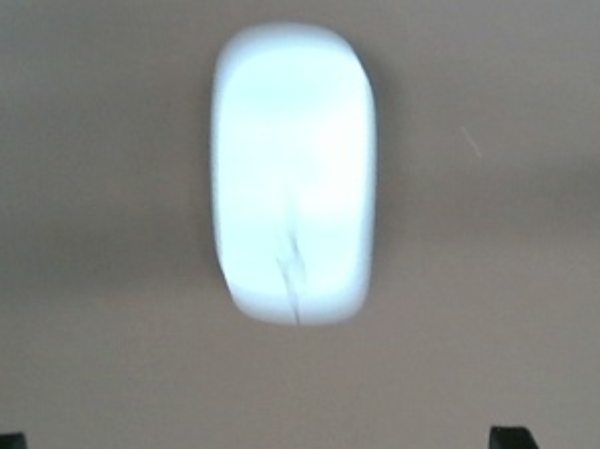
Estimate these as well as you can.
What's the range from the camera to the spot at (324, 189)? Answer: approx. 29.7 centimetres
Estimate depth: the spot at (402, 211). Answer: approx. 31.5 centimetres
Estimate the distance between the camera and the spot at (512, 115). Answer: approx. 29.7 centimetres
